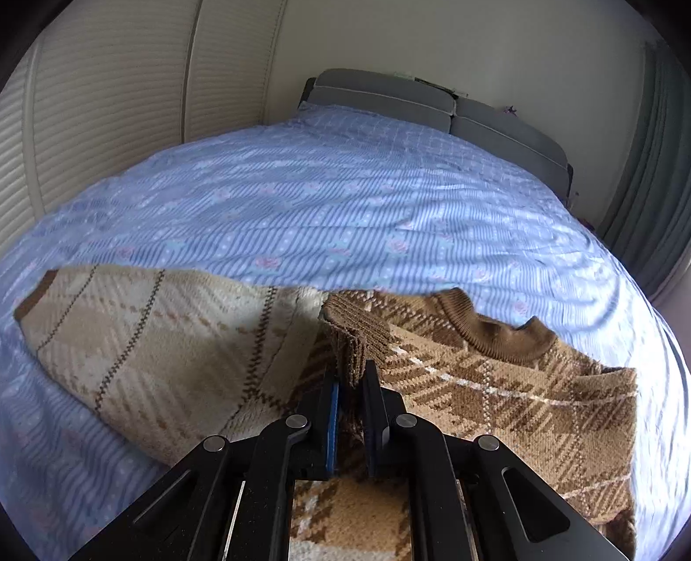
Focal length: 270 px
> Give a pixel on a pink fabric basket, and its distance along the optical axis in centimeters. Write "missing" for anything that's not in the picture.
missing
